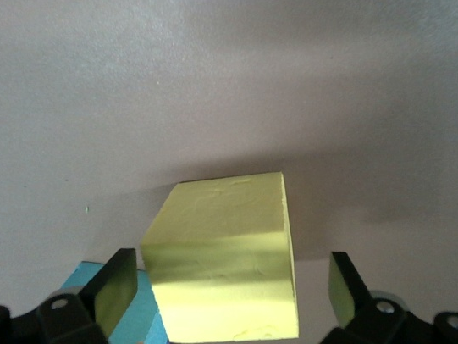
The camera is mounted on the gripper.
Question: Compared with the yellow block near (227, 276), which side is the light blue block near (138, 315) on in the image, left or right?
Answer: left

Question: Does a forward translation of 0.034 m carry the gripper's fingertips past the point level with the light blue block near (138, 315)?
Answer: yes

